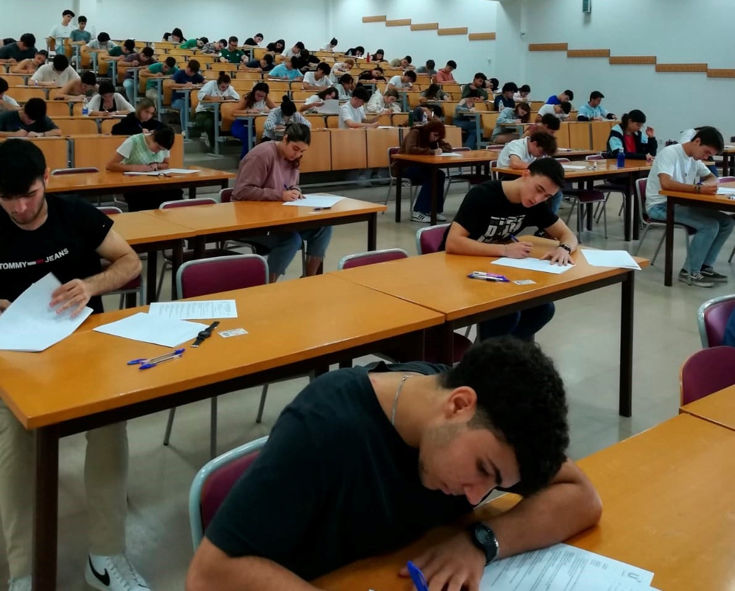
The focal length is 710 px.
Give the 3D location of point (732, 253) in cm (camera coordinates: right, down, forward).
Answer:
(301, -34, 584)

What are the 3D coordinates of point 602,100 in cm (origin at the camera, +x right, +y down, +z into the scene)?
(435, -360, 1310)

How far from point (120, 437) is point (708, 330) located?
1807 mm

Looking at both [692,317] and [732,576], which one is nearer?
[732,576]

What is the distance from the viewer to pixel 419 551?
3.76 ft

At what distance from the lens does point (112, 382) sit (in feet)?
5.55

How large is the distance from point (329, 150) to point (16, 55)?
6.64 metres

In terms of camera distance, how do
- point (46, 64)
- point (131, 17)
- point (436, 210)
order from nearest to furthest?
1. point (436, 210)
2. point (46, 64)
3. point (131, 17)

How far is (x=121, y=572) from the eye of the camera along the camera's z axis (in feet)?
6.34

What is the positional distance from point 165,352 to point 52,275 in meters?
0.43

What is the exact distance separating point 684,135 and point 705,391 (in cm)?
603

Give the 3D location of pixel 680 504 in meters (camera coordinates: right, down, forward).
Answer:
(0.57, 0.38, 1.29)

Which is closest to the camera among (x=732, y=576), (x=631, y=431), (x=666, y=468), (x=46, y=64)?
(x=732, y=576)

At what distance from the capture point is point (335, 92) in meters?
9.79

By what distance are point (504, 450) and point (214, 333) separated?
51.2 inches

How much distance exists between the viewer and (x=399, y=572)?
1.10m

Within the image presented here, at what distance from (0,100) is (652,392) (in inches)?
250

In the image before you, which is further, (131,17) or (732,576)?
(131,17)

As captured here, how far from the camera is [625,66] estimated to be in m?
12.7

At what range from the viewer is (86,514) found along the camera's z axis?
2160 millimetres

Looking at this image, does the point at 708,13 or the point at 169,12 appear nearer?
the point at 708,13

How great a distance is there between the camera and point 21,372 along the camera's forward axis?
1725 millimetres

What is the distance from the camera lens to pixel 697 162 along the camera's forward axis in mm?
5422
